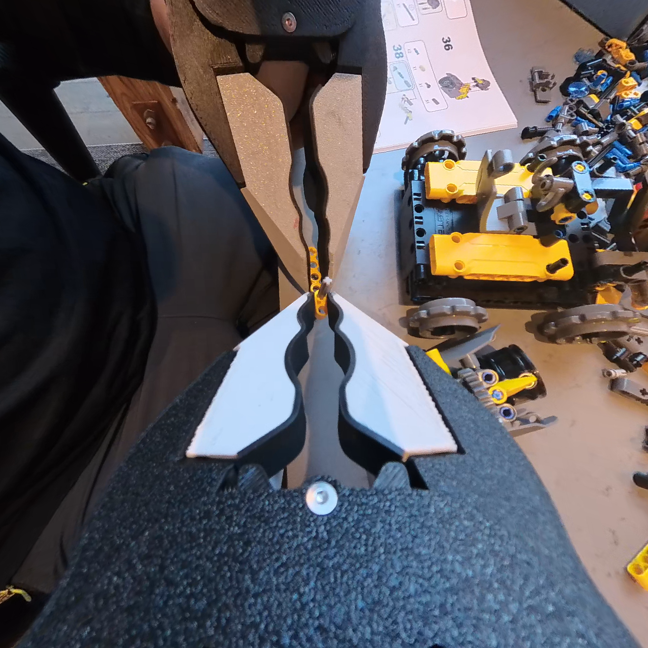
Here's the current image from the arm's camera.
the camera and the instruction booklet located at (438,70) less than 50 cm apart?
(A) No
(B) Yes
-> (B)
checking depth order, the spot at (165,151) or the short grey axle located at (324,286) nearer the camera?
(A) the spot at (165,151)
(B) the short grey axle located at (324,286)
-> (B)
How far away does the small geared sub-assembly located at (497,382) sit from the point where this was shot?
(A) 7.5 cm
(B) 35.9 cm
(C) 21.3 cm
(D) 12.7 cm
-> (D)
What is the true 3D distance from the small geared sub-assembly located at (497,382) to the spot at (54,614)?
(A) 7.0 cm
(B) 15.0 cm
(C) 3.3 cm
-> (B)
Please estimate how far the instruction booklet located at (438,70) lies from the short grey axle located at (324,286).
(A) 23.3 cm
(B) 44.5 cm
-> (A)
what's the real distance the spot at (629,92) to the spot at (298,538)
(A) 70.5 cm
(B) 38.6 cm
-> (B)
